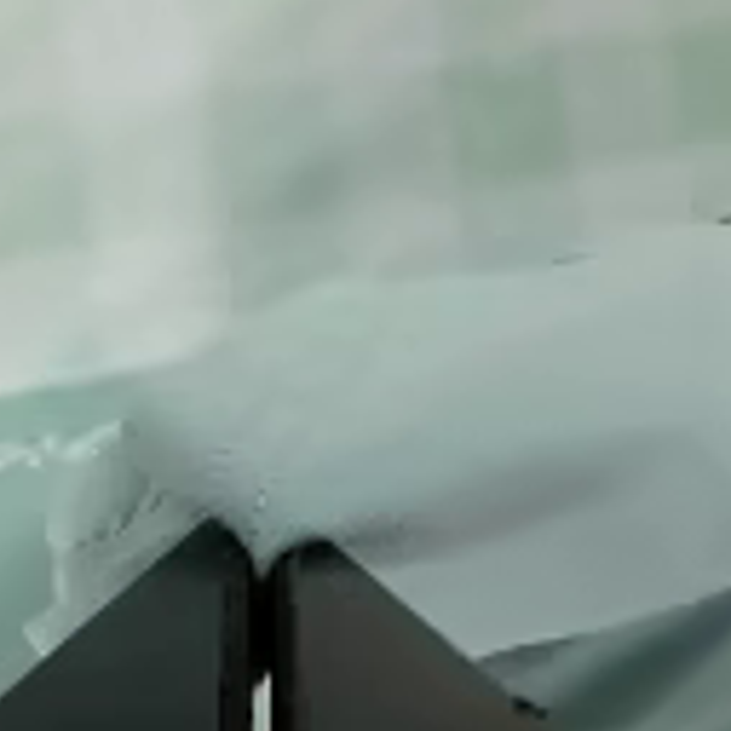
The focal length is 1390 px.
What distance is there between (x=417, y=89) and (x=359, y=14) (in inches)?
1.16

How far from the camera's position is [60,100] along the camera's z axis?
1.335 feet

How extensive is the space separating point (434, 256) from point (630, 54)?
0.312ft

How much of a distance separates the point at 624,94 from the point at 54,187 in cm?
18.7

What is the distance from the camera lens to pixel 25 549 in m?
0.405

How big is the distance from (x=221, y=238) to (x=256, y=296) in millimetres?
21

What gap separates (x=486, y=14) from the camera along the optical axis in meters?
0.444

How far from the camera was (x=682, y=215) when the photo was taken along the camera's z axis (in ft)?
1.518

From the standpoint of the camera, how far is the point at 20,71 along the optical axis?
40.4cm

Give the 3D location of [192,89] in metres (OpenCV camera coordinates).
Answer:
(-0.052, -0.084, 0.418)

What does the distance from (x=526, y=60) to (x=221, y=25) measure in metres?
0.099

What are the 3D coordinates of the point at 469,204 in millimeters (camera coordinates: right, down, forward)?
(33, -51, 442)

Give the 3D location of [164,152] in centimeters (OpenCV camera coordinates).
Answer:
(-6.1, -6.5, 41.5)

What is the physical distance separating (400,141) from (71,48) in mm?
105

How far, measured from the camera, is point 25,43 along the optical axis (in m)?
0.404

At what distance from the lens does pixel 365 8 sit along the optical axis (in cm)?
43.3

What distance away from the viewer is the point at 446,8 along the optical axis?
0.440m

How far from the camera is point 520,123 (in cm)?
44.7
